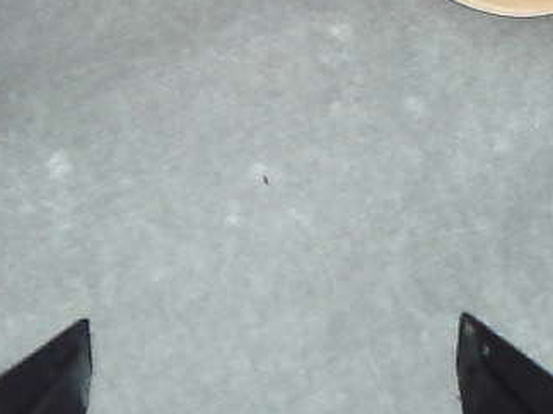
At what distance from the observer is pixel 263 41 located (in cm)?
31.6

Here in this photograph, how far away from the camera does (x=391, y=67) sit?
329mm

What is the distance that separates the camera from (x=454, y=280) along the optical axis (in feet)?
1.098

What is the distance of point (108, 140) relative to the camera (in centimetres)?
30.3

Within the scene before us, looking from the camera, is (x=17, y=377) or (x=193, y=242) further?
(x=193, y=242)

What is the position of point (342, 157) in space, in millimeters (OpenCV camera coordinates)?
(28, -21, 324)

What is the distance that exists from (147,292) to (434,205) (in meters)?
0.126

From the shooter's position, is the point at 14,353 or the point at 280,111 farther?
the point at 280,111

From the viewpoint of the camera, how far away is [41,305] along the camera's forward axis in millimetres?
298

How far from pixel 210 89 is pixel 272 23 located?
3.8 cm

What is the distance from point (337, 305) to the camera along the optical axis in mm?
323

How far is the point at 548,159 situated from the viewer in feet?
1.130

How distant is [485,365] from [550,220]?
0.251m

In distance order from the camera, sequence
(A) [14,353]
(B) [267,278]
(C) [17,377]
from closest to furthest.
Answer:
1. (C) [17,377]
2. (A) [14,353]
3. (B) [267,278]

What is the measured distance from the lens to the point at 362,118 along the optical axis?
32.6cm

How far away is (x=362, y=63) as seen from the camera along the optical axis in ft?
1.068

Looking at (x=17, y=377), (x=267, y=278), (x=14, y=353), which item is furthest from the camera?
(x=267, y=278)

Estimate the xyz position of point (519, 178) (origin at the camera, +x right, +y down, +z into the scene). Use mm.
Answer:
(107, -13, 341)

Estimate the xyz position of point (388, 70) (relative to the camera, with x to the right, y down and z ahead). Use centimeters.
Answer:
(4.8, -5.8, 32.8)

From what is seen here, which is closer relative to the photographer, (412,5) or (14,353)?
(14,353)

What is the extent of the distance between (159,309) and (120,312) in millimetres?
15

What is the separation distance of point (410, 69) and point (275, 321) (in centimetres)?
12.1

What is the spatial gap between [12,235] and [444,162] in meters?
0.179
